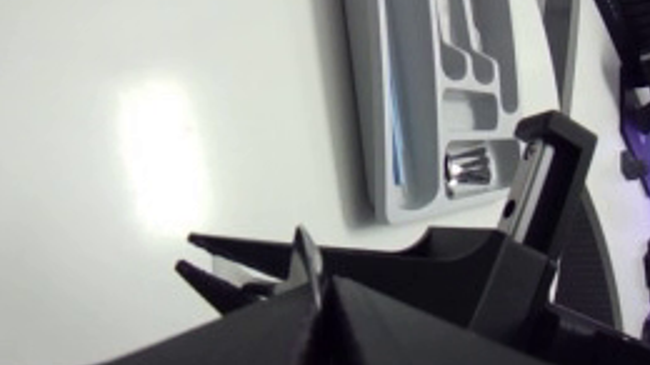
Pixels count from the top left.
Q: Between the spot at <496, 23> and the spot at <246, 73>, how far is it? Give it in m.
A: Around 0.381 m, point to point.
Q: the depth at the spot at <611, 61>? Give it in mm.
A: About 1231 mm from the camera.
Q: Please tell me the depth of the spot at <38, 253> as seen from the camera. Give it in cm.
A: Looks like 28.2 cm.
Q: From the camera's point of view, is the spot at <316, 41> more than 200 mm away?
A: Yes
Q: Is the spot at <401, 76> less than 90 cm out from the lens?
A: Yes
